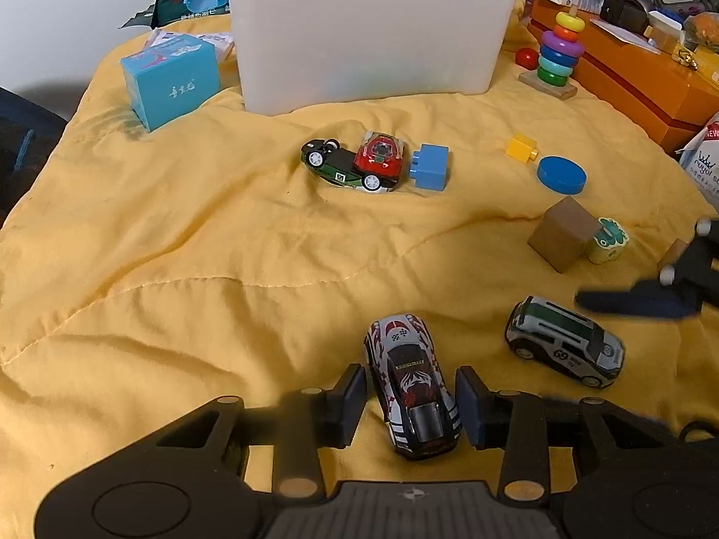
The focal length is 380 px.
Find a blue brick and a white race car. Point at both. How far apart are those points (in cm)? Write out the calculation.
Blue brick: pixel (431, 167), depth ≈ 23.7 cm
White race car: pixel (411, 389), depth ≈ 14.1 cm
Offset across the image ≈ 11.7 cm
Depth offset = 23.7 - 14.1 = 9.6 cm
Total distance = √(offset across the image² + depth offset²) = √(11.7² + 9.6²) = 15.1 cm
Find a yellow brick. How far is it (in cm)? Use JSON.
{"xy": [522, 148], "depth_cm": 27.2}
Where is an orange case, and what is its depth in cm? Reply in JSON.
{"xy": [641, 79], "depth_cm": 32.3}
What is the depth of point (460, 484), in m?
0.061
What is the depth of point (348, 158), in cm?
22.6
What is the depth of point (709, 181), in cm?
27.4
